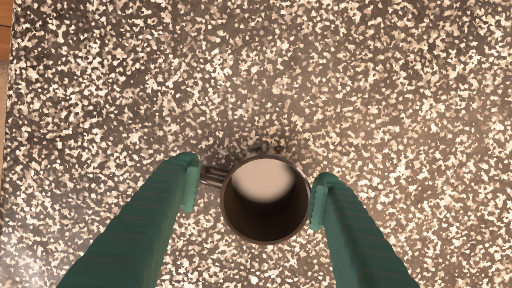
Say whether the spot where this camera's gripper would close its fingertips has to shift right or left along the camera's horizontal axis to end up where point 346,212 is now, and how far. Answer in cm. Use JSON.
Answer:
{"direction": "right", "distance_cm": 5.7}

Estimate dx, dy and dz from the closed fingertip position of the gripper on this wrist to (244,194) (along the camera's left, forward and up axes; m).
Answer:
(0.013, 0.112, -0.022)

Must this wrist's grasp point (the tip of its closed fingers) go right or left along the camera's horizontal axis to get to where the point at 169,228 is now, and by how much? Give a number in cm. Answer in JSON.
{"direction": "left", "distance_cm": 4.5}

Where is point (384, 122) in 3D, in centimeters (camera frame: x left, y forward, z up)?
(-15.9, 40.9, 2.7)

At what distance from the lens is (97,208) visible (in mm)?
421

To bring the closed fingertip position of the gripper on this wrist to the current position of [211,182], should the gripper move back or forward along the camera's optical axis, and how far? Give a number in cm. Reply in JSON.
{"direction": "forward", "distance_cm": 3.5}

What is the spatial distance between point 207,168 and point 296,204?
0.11 m

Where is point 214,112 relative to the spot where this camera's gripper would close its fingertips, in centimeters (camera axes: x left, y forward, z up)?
(5.0, 10.8, 7.9)

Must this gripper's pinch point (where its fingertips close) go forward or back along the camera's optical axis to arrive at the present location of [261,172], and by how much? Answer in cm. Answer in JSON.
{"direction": "forward", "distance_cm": 10.9}

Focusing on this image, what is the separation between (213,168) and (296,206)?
0.10m

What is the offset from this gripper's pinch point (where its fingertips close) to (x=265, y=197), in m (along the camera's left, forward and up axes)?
(-0.013, 0.113, -0.026)

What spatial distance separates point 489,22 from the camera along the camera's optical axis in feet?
1.30

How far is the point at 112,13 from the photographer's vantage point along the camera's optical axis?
1.297ft

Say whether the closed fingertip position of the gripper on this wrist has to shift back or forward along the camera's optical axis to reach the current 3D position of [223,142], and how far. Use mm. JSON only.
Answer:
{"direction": "forward", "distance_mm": 112}

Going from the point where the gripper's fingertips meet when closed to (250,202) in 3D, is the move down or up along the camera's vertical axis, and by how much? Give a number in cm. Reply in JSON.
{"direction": "down", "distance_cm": 3.2}

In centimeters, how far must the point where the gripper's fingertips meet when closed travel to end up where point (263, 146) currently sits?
11.9

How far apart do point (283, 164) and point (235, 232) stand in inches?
4.51

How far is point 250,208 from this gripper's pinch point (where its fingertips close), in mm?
121

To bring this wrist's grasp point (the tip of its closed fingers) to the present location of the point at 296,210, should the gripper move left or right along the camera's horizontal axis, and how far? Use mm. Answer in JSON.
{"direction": "right", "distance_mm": 46}

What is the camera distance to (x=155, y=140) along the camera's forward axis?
1.350 feet
